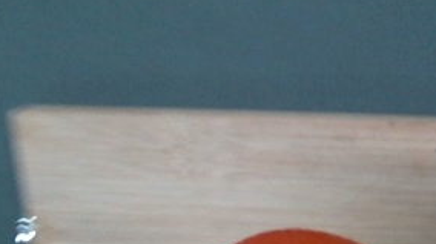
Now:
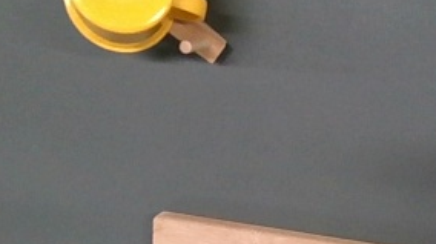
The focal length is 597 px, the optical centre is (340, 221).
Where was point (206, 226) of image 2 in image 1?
[99, 116]
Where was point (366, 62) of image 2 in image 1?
out of view
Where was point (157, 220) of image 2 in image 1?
[21, 118]
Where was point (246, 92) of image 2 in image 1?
out of view
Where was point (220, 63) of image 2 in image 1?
out of view
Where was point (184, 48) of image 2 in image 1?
out of view
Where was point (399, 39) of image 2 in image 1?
out of view
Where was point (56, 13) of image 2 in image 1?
out of view
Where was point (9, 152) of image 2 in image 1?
out of view
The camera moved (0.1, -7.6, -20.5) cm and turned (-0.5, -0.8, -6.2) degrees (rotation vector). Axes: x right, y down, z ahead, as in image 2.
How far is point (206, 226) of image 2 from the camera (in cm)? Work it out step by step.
Same point in image 1: (99, 116)
Lens distortion: small
Without the rotation = (99, 116) rotated by (0.5, 0.8, 6.2) degrees = (121, 86)
Parallax in y = 86 - 226 = -140 px
Pixels from centre = 86 - 221 = -135 px
Depth = (focal length · move down - pixels from centre · move ahead) / parallax = (597 · (-7.6) - (-135) · (-20.5)) / (-140) = (-4537.2 - 2767.5) / (-140) = -7304.7 / (-140) = 52.2 cm
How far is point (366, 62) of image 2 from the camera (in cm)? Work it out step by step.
Same point in image 1: out of view, so can't triangulate
Depth by eye ≈ 47.2 cm
